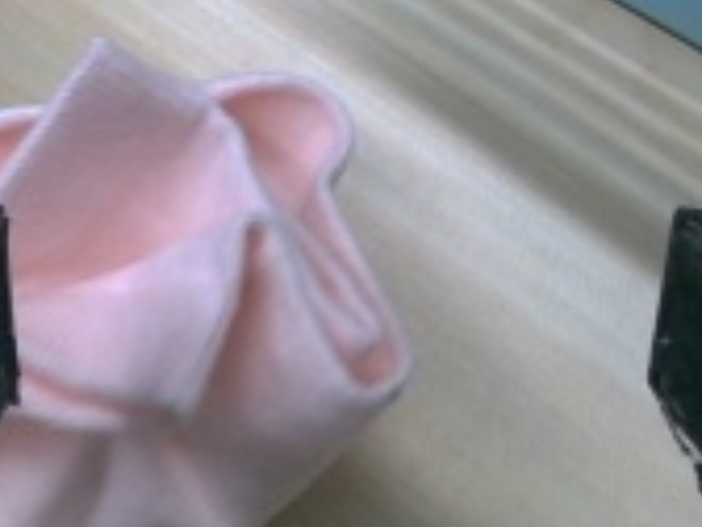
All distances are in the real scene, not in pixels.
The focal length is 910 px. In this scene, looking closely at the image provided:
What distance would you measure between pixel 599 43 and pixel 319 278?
0.323ft

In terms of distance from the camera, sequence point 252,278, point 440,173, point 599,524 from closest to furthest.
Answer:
1. point 252,278
2. point 599,524
3. point 440,173

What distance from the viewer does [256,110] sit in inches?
5.69

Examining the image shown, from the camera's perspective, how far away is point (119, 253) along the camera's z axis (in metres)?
0.124

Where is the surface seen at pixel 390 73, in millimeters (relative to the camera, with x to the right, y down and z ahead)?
(8, -40, 192)

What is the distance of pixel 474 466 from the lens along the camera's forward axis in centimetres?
16.2

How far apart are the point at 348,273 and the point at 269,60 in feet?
0.268

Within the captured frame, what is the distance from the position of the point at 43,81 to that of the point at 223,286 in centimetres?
10.8

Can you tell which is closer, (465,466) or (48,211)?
(48,211)

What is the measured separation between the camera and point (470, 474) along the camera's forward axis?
161mm

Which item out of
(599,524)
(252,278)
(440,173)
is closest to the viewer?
(252,278)

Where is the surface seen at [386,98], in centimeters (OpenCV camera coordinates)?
(0.7, -3.5, 19.0)

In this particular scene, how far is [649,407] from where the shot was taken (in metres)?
0.164

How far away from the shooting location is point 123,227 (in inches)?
4.80

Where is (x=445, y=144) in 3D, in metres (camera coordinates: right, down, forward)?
(0.018, -0.024, 0.185)

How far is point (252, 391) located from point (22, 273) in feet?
0.115

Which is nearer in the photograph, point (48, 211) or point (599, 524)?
point (48, 211)

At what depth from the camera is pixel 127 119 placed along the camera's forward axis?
114 millimetres

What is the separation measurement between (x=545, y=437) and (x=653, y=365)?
0.065 metres

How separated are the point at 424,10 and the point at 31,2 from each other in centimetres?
9.2

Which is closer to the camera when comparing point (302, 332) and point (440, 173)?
point (302, 332)

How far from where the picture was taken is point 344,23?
19.7cm

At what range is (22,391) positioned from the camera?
105 mm
